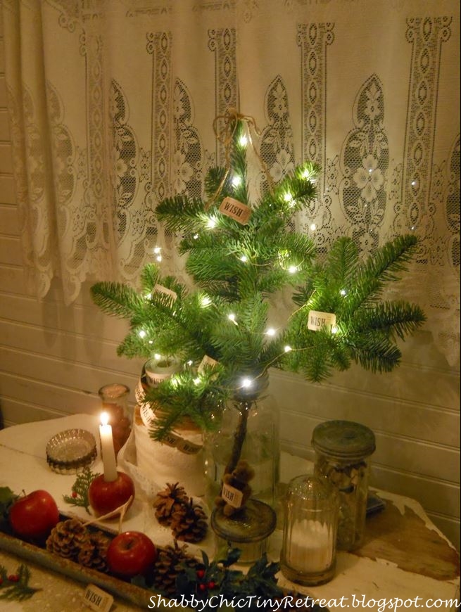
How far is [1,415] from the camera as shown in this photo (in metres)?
1.67

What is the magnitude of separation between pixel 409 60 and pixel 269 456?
714mm

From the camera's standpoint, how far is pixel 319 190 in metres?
1.06

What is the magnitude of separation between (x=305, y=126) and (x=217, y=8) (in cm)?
27

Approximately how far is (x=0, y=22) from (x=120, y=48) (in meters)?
0.33

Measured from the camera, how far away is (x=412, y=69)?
3.12ft

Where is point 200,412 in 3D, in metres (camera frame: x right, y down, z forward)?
(-0.05, 0.17, 0.89)

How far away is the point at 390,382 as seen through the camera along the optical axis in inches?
47.7

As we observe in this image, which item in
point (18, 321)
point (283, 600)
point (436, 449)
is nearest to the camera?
point (283, 600)

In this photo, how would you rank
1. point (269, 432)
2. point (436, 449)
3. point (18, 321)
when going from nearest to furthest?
1. point (269, 432)
2. point (436, 449)
3. point (18, 321)

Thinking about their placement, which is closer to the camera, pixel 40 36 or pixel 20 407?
pixel 40 36

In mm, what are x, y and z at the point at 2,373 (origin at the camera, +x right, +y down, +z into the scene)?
(-633, 186, 1599)

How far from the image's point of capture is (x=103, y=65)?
118 centimetres

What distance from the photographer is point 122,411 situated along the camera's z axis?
125 centimetres

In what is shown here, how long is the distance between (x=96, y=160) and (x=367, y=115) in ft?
1.90

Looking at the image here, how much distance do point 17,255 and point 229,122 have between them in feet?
2.54

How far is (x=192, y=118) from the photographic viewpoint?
1.12 metres

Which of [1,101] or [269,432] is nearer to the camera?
[269,432]

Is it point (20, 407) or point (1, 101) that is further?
point (20, 407)

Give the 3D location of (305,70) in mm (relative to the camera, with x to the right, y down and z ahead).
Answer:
(132, -414, 1014)

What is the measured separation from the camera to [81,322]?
1545 mm

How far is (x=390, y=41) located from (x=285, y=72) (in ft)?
0.60

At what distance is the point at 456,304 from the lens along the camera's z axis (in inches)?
40.1
